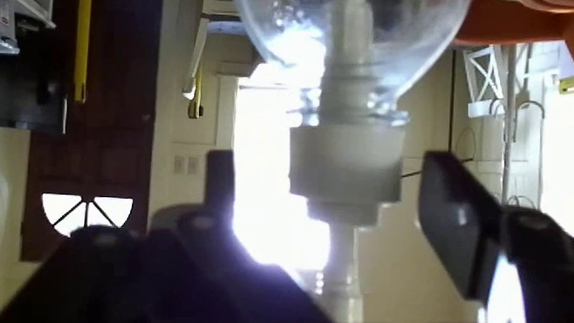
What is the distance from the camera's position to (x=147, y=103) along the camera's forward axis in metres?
4.229

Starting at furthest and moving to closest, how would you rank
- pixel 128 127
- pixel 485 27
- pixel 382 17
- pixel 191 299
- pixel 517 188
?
pixel 128 127, pixel 517 188, pixel 485 27, pixel 382 17, pixel 191 299

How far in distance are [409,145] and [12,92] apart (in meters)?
2.672

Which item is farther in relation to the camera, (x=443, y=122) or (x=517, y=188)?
(x=443, y=122)

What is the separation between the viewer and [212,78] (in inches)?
169.45

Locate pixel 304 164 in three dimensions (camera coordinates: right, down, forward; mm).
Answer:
(4, 1, 157)

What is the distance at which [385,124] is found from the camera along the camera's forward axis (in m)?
0.159

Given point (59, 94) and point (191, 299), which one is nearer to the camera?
point (191, 299)

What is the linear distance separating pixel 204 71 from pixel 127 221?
46.00 inches

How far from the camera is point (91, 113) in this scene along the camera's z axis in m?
4.177

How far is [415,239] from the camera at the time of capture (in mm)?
4474

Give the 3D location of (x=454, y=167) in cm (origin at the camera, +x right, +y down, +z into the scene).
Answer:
(4.0, 0.1, 15.7)

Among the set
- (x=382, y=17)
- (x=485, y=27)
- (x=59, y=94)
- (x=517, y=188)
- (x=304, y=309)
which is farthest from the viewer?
(x=517, y=188)

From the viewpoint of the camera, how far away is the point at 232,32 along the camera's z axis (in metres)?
3.952

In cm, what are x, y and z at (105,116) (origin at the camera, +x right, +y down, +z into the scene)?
(-125.3, -30.7, 419.3)

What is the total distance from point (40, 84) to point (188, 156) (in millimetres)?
1290

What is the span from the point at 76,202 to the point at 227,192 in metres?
4.321

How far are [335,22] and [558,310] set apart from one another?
82 millimetres

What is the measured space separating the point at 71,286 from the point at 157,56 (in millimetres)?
4279

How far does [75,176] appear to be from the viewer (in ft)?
13.751

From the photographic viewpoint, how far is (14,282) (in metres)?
4.206

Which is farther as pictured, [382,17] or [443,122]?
[443,122]

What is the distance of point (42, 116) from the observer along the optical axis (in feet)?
11.033
